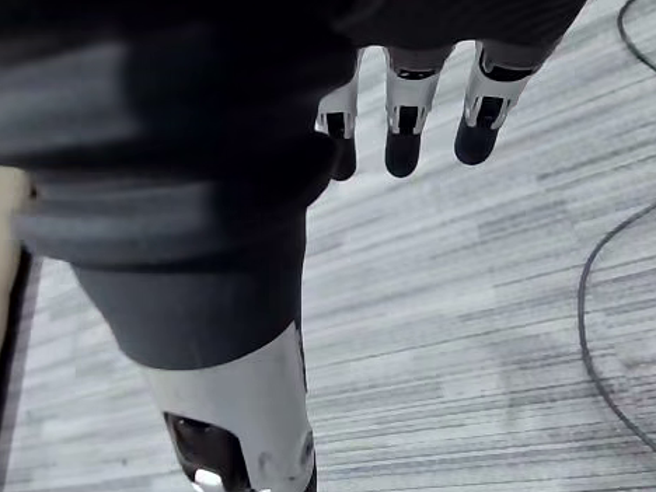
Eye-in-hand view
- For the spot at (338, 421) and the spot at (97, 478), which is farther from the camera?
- The farther one is the spot at (97, 478).
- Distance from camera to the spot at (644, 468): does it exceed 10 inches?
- yes
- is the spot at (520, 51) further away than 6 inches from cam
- no
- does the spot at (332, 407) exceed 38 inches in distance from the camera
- no
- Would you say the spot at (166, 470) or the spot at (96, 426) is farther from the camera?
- It would be the spot at (96, 426).
